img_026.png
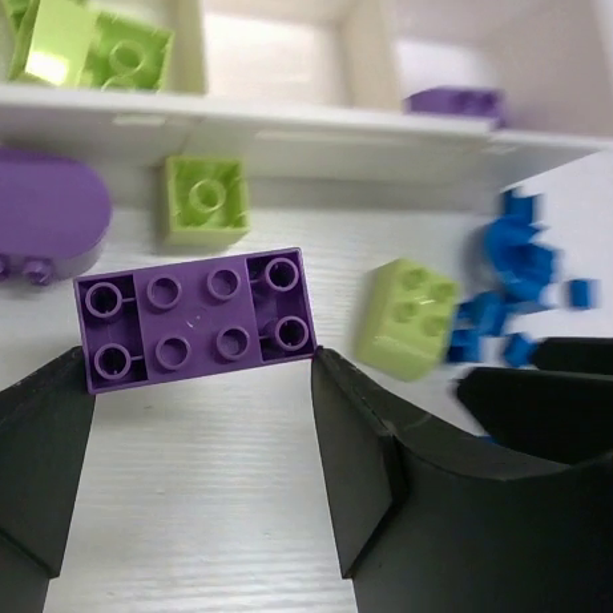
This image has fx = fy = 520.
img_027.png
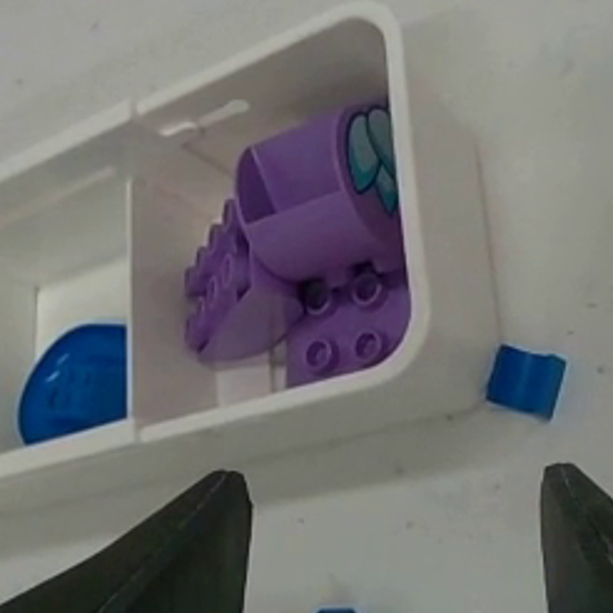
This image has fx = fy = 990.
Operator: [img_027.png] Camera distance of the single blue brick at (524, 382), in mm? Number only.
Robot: 257
